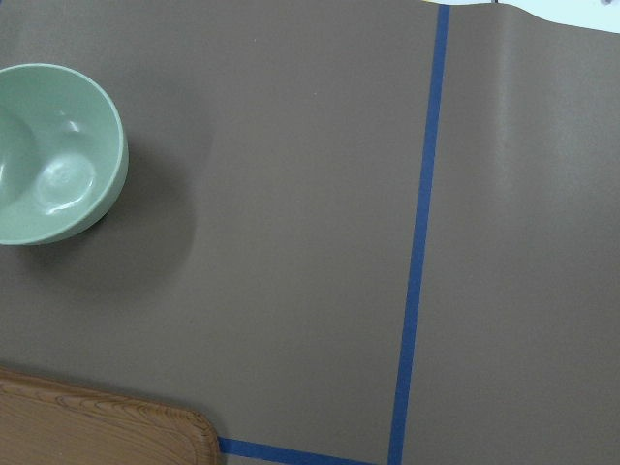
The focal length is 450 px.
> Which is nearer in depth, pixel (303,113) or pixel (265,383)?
Pixel (265,383)
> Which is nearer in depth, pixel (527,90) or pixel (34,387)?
Pixel (34,387)
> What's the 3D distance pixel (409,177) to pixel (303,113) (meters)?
About 0.103 metres
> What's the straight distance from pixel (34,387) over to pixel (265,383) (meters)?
About 0.161 metres
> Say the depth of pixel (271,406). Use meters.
About 0.324 metres
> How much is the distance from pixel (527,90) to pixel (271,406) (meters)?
About 0.335 metres
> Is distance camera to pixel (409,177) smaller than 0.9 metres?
Yes
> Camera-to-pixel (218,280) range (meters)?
About 0.345 metres
